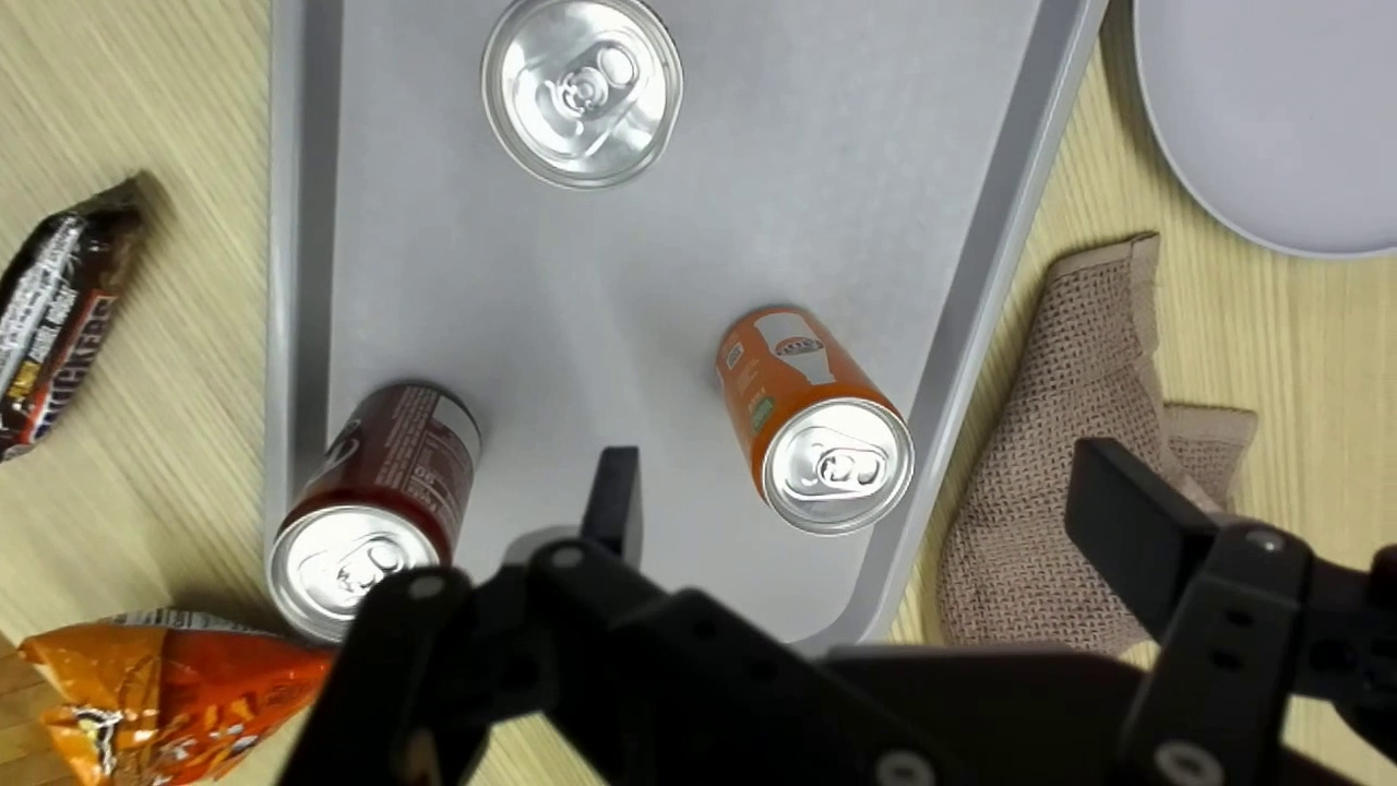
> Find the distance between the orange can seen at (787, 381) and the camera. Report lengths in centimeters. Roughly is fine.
Around 28 centimeters.
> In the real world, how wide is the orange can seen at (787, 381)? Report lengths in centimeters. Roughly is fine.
Just about 5 centimeters.
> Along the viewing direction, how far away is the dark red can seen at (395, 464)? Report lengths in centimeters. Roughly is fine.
The depth is 28 centimeters.
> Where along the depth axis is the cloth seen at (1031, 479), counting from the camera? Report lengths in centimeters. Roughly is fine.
Depth: 37 centimeters.
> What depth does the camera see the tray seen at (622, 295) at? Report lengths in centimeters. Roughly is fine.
Looks like 35 centimeters.
